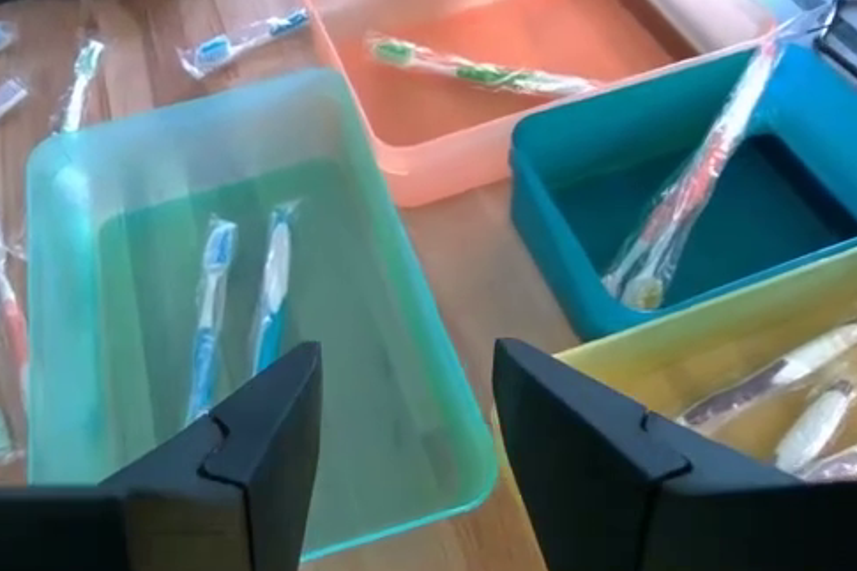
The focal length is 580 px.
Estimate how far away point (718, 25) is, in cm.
37.2
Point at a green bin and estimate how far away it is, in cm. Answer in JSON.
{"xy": [230, 299], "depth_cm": 33.8}
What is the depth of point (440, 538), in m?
0.27
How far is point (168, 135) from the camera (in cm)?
34.8
